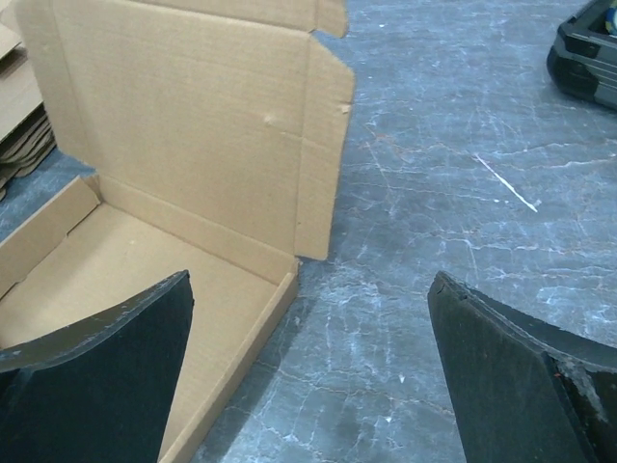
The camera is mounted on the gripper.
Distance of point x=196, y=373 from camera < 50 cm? yes
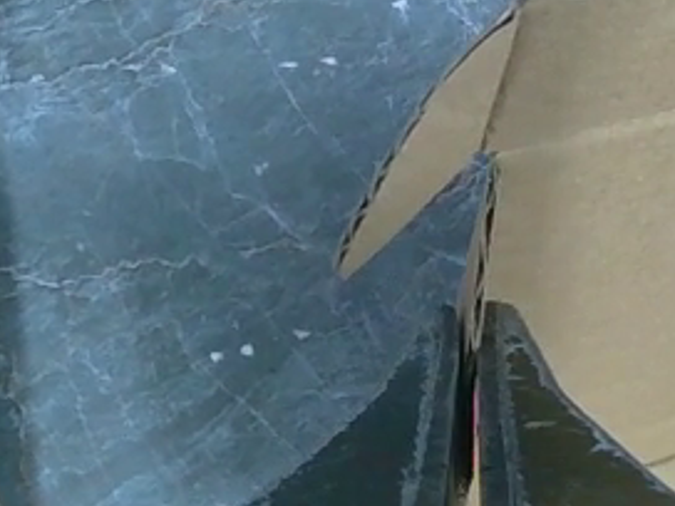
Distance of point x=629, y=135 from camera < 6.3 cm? no
